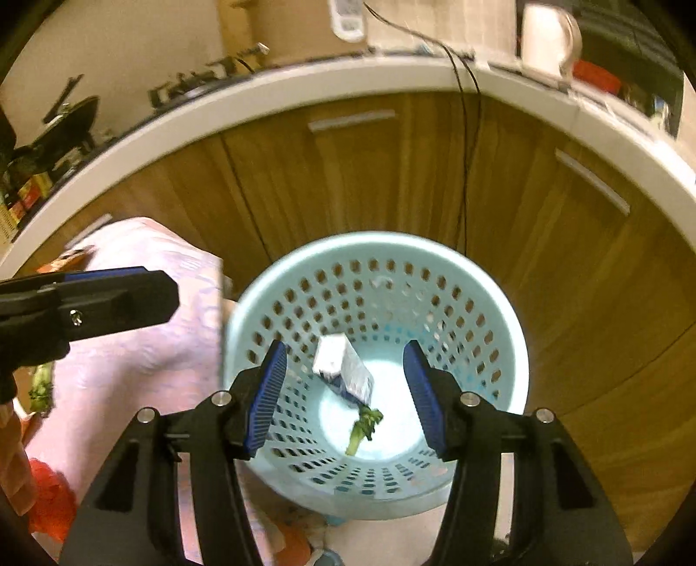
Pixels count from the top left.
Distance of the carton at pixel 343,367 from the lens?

Roughly 32.5cm.

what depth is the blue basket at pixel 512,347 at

Roughly 19.1cm.

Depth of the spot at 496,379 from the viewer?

Roughly 21.0cm.

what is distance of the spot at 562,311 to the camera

Roughly 35.7cm.

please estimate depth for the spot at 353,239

Roughly 29.0cm.

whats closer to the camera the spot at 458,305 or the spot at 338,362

The spot at 458,305.

